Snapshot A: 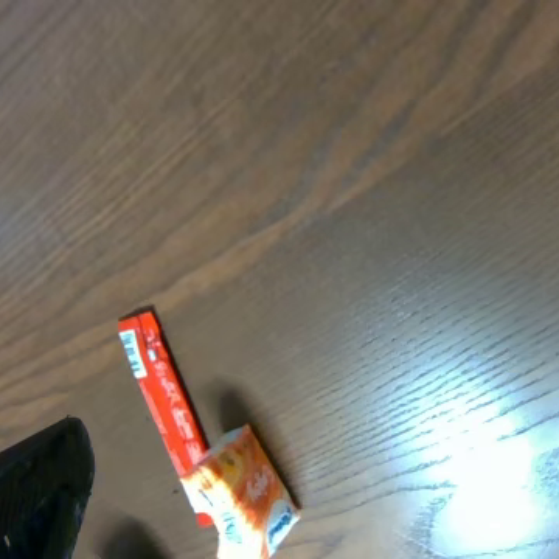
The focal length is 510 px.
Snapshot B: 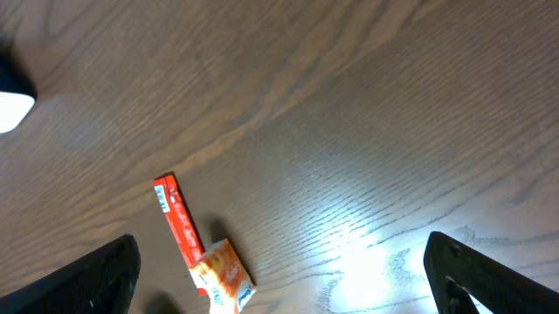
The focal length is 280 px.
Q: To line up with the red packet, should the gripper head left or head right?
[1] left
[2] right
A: 1
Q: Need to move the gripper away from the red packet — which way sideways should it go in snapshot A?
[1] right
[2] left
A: 1
